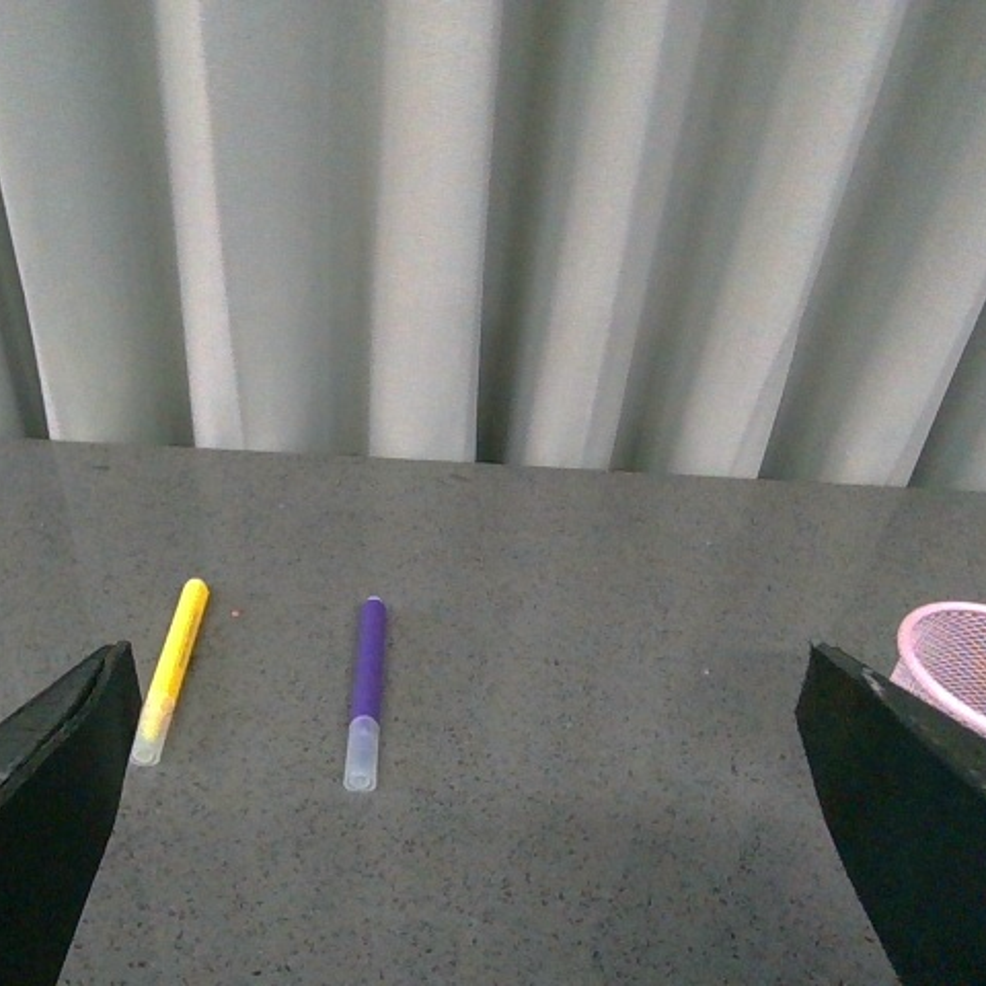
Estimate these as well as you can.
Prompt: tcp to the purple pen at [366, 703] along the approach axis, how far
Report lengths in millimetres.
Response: Roughly 239 millimetres ahead of the tips.

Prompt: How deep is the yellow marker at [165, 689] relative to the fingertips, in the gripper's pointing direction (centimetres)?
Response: The yellow marker at [165, 689]: 24.2 centimetres.

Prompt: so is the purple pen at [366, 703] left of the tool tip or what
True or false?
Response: True

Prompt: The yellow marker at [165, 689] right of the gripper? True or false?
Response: False

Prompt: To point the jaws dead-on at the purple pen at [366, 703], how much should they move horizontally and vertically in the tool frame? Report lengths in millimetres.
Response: Move the gripper 19 millimetres to the left and 232 millimetres down.

